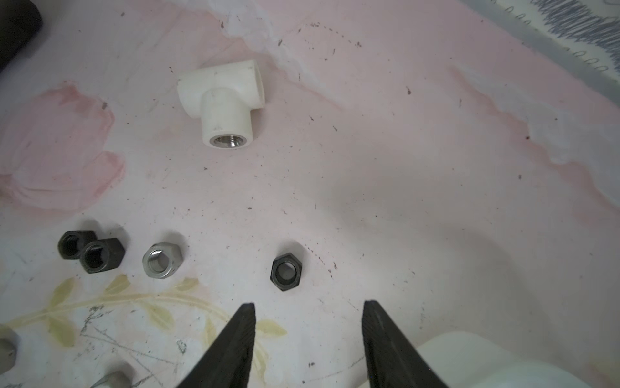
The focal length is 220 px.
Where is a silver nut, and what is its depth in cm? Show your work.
Position in the image: (162, 259)
Endpoints: (157, 243), (167, 276)
Size in the image = √((167 − 157)² + (276 − 243)²) = 34 px
Actual size ≈ 2.6 cm
Distance from the camera = focal length × actual size ÷ size in the image = 220 × 2.6 ÷ 34 = 16.8 cm
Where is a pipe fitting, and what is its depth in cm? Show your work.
Position in the image: (220, 92)
Endpoints: (187, 113), (264, 100)
Size in the image = √((264 − 187)² + (113 − 100)²) = 78 px
Actual size ≈ 6.6 cm
Distance from the camera = focal length × actual size ÷ size in the image = 220 × 6.6 ÷ 78 = 18.6 cm
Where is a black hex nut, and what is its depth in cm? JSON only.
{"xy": [74, 240], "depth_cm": 18.3}
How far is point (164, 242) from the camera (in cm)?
18.8
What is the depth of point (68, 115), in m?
0.204
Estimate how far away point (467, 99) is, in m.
0.210
